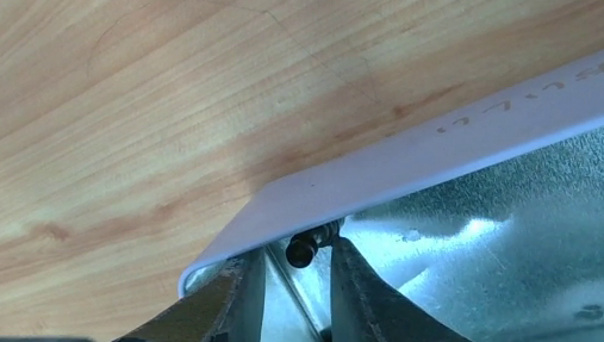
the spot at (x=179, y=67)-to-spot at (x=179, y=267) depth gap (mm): 32
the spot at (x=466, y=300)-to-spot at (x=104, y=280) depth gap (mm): 53
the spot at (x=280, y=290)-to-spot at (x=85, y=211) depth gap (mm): 37
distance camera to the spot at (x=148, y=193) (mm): 187
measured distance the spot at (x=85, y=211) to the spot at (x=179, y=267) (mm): 43
